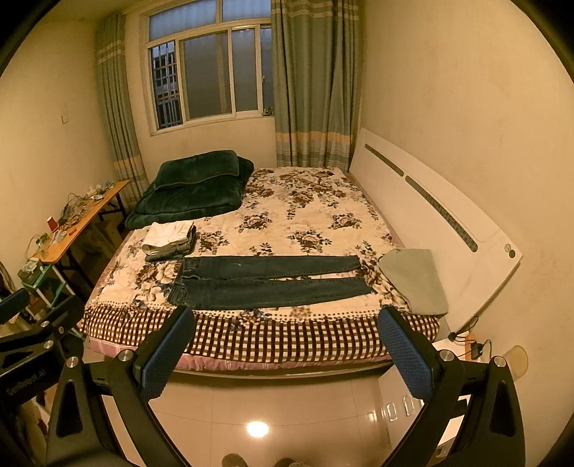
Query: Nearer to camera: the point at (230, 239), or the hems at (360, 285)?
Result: Closer: the hems at (360, 285)
